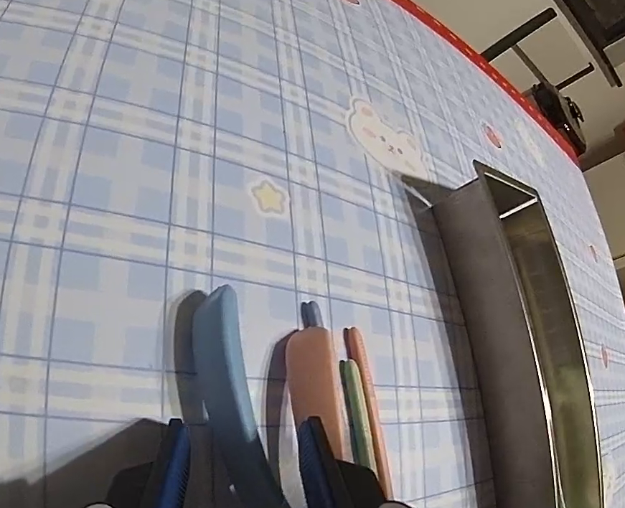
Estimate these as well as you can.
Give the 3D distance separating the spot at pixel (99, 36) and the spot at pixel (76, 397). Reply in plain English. Close to 149 mm.
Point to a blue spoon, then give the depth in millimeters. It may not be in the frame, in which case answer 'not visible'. (238, 410), 120 mm
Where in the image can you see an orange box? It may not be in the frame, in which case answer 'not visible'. not visible
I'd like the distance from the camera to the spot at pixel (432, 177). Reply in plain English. I'd say 275 mm.
